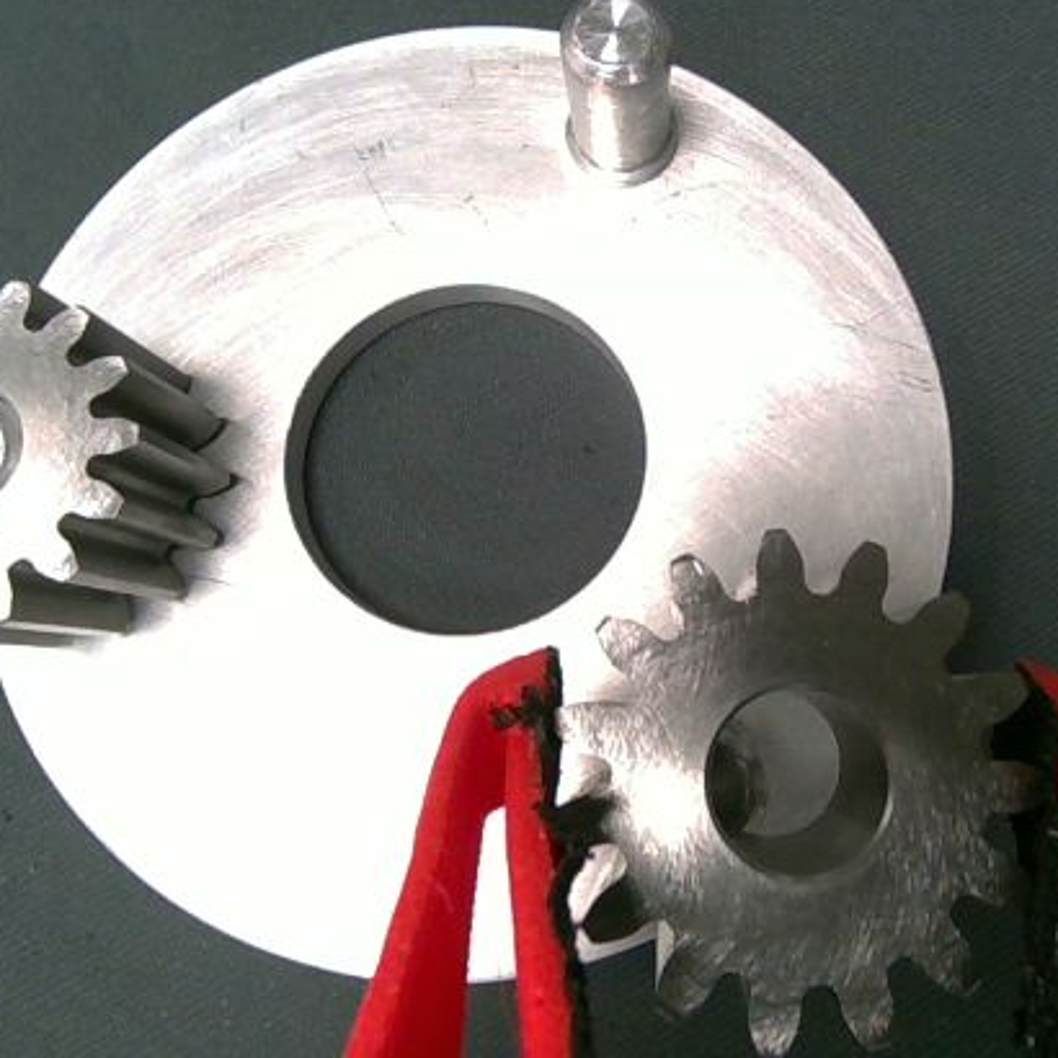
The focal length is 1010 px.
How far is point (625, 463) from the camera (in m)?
0.145
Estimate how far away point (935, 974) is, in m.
0.077
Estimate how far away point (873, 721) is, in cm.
8.2
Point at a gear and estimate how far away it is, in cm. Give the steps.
Location: (803, 788)
Opposite edges: (623, 856), (993, 727)
Span in the image = sqrt((993 - 623)**2 + (856 - 727)**2) = 392 px
True span ~ 3.2 cm
Depth = focal length * true span / span in the image = 1010 * 3.2 / 392 = 8.2 cm
